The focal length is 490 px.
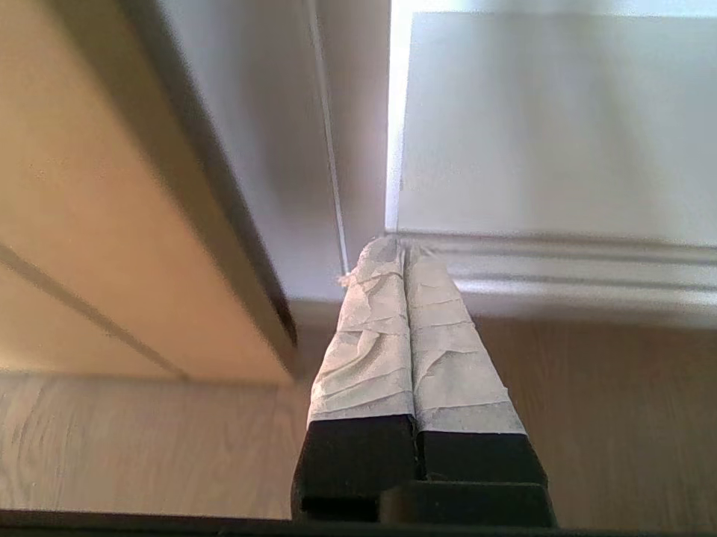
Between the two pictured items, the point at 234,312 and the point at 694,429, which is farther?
the point at 694,429

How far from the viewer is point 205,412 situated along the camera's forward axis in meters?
0.707

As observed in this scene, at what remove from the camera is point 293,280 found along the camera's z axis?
25.46 inches

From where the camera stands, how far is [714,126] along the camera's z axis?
0.747 metres

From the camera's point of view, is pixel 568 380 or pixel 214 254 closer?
pixel 214 254

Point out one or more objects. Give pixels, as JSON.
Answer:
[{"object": "light wood panel", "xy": [22, 187]}]

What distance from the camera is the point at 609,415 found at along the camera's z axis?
602 millimetres

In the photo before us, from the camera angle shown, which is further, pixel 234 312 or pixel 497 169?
pixel 497 169

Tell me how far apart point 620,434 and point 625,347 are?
11.9cm

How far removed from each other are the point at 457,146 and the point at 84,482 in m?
0.708

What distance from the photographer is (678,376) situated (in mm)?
633

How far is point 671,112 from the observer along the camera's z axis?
29.72 inches

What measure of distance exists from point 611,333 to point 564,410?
0.136m

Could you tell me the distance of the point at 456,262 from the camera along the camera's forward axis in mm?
618

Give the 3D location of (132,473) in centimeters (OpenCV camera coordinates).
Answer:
(-31.7, 28.7, 66.2)

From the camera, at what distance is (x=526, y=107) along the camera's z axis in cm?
74.4

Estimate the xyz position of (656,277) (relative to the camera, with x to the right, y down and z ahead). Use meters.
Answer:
(0.388, 0.012, 0.633)

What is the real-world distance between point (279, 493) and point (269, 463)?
4.2 cm
